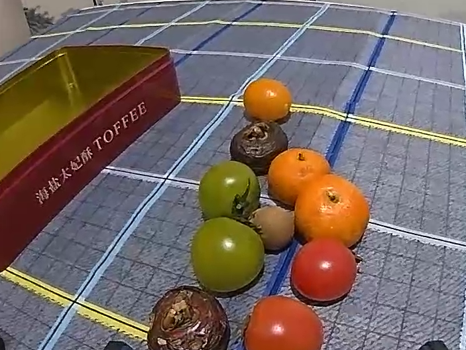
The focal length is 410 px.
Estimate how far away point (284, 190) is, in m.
0.236
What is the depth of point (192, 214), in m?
0.251
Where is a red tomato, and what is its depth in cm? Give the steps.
Position in the image: (325, 265)
Opposite edges: (291, 269), (356, 269)
Apparent size = 356 - 291 = 65 px
Physical size: about 3.1 cm
Distance from the camera = focal length * physical size / apparent size = 410 * 3.1 / 65 = 19.6 cm
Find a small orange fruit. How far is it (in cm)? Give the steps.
Position in the image: (291, 169)
Opposite edges: (270, 193), (316, 151)
Apparent size = sqrt((316 - 270)^2 + (193 - 151)^2) = 62 px
Physical size: about 3.8 cm
Distance from the camera = focal length * physical size / apparent size = 410 * 3.8 / 62 = 25.1 cm
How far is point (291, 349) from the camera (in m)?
0.164
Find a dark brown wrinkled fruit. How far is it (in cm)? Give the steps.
Position in the image: (188, 334)
Opposite edges: (150, 322), (229, 337)
Apparent size = sqrt((229 - 150)^2 + (337 - 322)^2) = 80 px
Physical size: about 3.6 cm
Distance from the camera = focal length * physical size / apparent size = 410 * 3.6 / 80 = 18.4 cm
